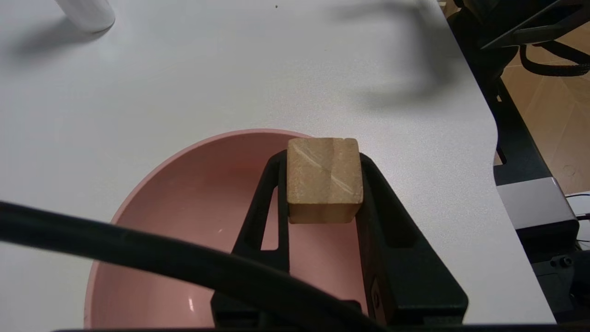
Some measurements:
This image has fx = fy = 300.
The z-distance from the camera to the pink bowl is 0.184 meters.
